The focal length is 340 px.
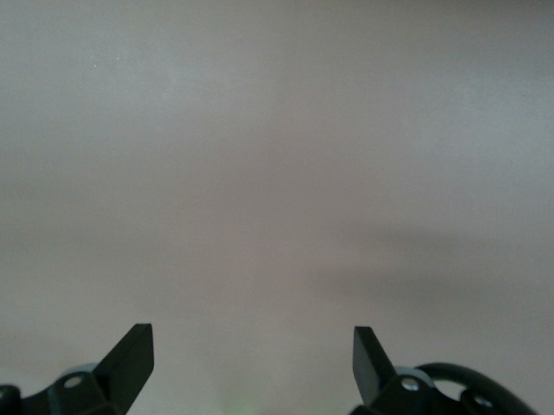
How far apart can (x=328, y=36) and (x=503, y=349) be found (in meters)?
0.618

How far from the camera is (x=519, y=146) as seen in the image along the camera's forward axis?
21.22 inches

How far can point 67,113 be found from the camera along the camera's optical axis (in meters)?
0.560

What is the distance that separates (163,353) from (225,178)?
1.157 feet

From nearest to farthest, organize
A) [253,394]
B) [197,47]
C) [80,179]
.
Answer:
1. [197,47]
2. [80,179]
3. [253,394]

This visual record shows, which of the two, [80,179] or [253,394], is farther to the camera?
[253,394]

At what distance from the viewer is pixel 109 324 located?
2.068 feet

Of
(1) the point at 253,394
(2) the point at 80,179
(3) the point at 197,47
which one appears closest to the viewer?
(3) the point at 197,47

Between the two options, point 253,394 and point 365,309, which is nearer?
point 365,309

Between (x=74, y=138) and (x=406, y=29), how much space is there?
56.0 centimetres

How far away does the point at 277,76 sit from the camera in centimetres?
53.4

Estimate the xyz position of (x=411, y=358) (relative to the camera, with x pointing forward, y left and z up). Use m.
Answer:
(0.614, -0.245, -0.275)

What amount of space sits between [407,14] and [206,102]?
0.335 metres

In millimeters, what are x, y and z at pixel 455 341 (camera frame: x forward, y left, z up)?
(604, -321, -241)

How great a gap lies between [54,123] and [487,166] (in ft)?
2.348

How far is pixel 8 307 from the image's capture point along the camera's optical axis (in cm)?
63.2

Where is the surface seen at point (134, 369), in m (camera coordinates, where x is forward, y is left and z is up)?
(0.130, 0.055, -0.062)

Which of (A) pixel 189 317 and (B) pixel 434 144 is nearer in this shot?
(B) pixel 434 144

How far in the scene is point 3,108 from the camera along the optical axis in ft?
1.844

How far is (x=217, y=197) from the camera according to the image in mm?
575

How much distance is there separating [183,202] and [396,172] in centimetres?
35.8

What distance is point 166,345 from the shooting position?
24.95 inches

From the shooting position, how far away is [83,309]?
62.6cm
